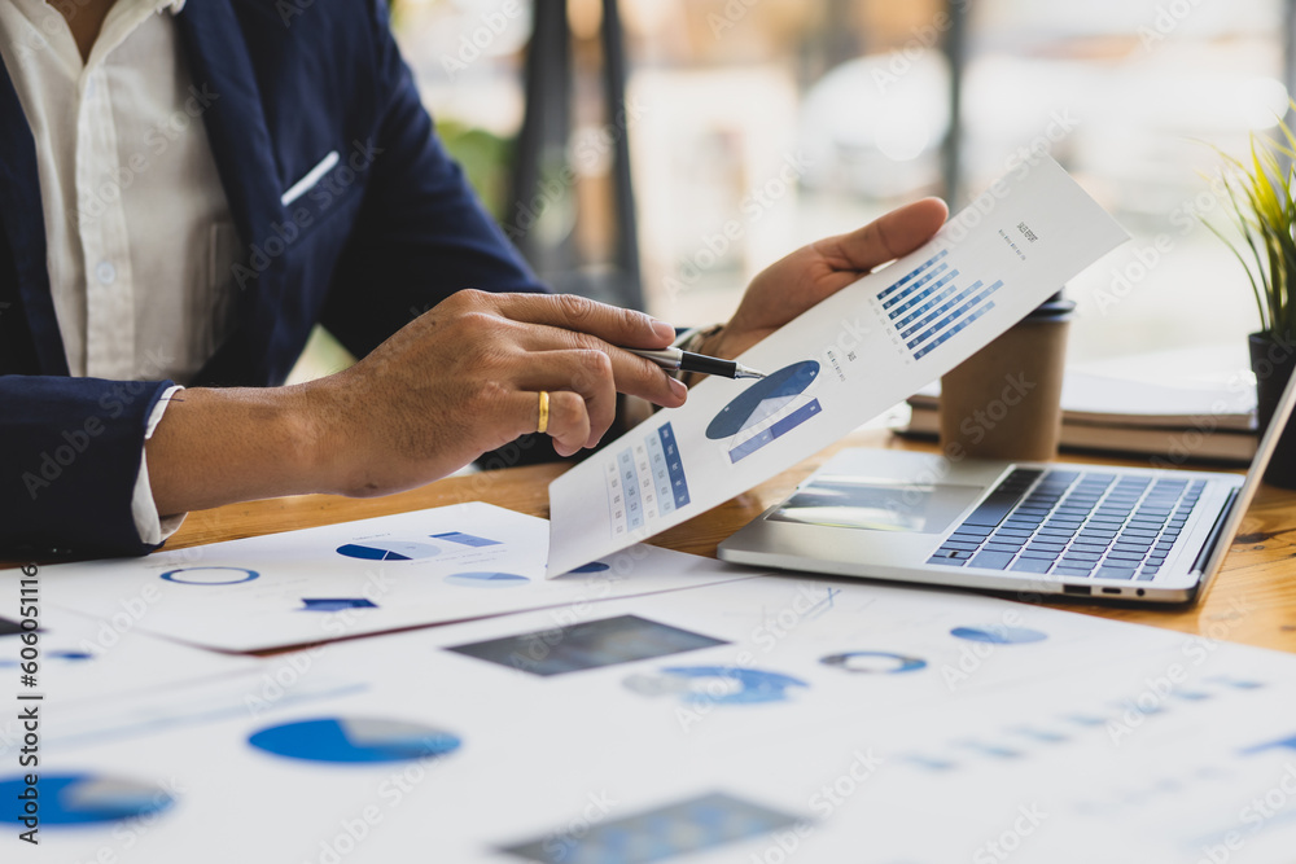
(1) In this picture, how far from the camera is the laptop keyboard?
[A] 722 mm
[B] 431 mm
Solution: A
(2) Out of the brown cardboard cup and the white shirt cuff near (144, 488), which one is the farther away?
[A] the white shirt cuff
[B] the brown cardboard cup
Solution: B
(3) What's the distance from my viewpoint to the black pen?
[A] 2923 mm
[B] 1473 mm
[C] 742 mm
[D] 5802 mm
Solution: C
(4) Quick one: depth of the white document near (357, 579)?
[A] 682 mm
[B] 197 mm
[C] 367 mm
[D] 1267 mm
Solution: A
